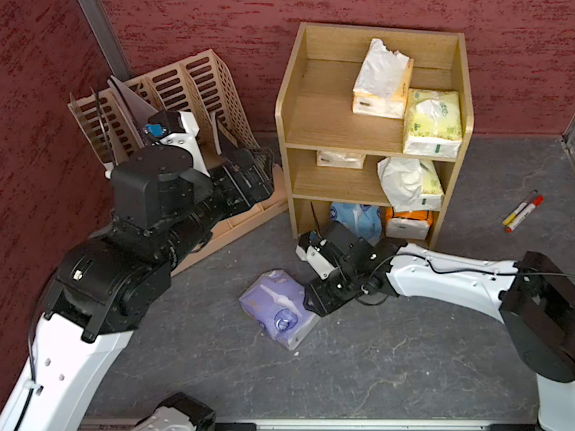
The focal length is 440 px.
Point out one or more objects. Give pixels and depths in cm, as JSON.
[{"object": "small beige tissue box", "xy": [343, 159], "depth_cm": 90.7}]
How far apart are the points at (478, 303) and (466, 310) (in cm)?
40.7
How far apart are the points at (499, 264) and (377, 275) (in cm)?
17.3
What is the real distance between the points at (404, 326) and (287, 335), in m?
0.238
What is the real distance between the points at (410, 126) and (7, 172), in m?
0.682
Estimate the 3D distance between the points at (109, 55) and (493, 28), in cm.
90.0
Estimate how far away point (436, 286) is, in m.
0.577
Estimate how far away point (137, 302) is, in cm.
39.4
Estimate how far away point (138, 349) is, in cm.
86.3
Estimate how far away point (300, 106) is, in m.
0.835
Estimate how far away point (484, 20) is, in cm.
99.3
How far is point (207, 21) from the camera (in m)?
1.004
